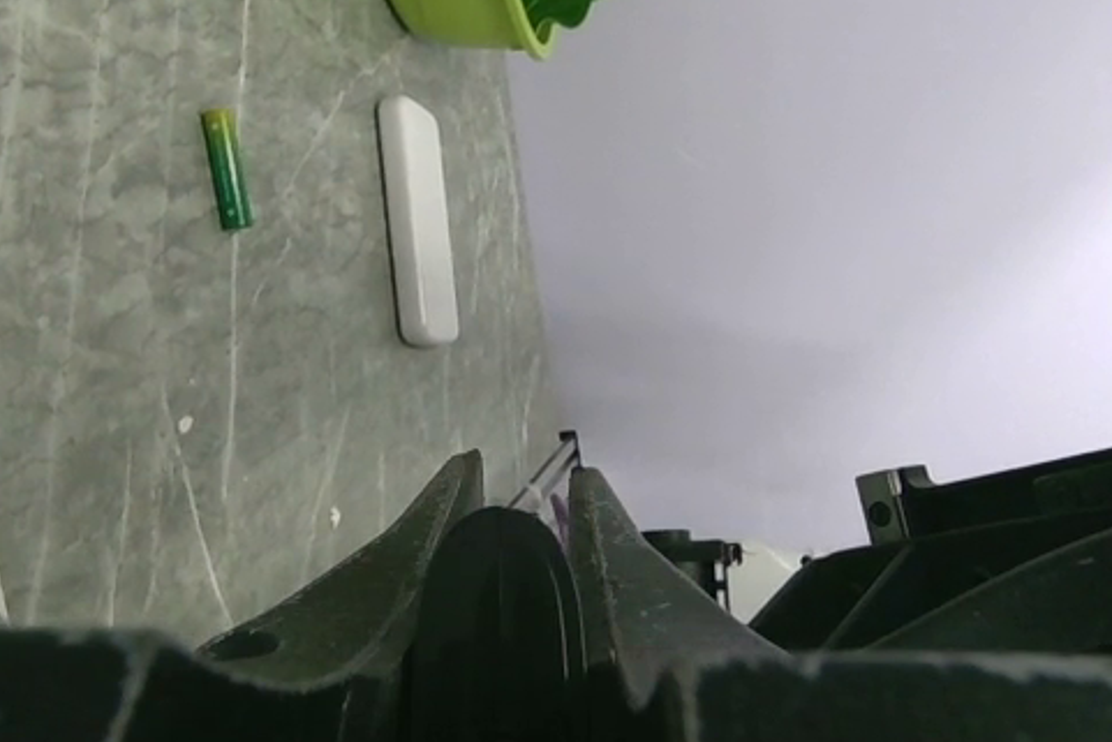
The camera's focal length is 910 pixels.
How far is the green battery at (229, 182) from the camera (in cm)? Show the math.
True span ≈ 4.2 cm
Edges: (216, 110), (238, 226)
Apparent span = √((238 − 216)² + (226 − 110)²) = 118 px
Depth = focal length × true span ÷ apparent span = 910 × 4.2 ÷ 118 = 32.4 cm
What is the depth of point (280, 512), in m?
0.351
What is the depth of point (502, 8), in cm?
48.7
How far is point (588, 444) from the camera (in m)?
0.855
